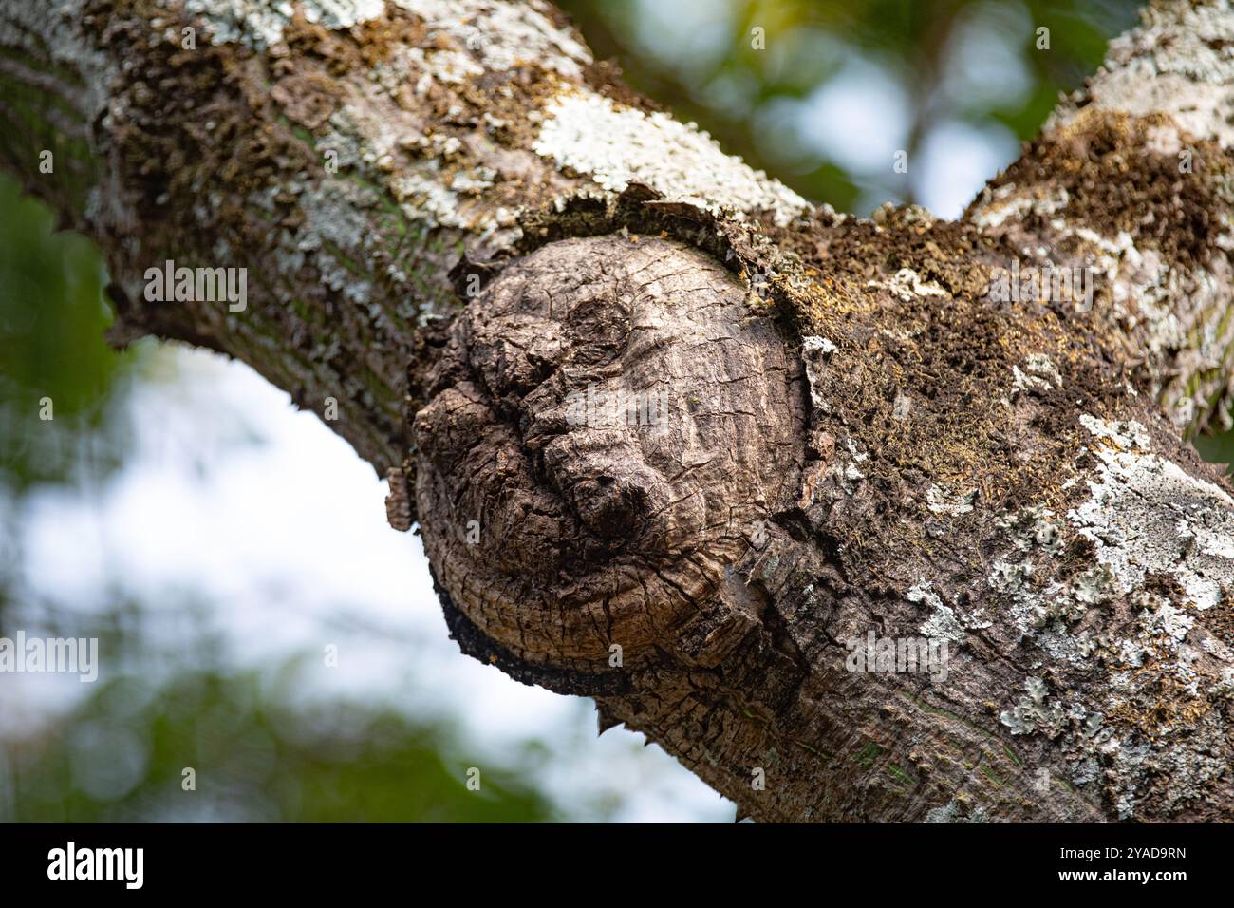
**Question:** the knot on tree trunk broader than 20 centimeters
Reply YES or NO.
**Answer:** NO

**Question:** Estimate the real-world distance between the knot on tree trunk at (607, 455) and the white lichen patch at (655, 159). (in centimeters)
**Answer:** roughly 13.1 centimeters

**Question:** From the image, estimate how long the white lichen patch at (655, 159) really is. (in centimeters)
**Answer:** roughly 9.1 centimeters

